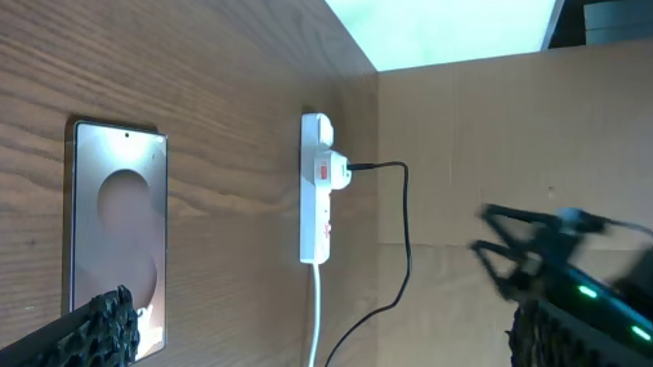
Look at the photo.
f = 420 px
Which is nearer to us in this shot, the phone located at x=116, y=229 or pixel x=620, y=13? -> phone located at x=116, y=229
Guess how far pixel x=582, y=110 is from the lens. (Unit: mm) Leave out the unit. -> 846
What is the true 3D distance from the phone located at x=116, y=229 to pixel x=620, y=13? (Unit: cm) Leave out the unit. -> 99.5
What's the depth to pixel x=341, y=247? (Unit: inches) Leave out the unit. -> 28.9
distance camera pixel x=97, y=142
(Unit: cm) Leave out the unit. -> 26.1
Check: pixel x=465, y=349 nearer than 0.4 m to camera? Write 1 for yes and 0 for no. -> 0
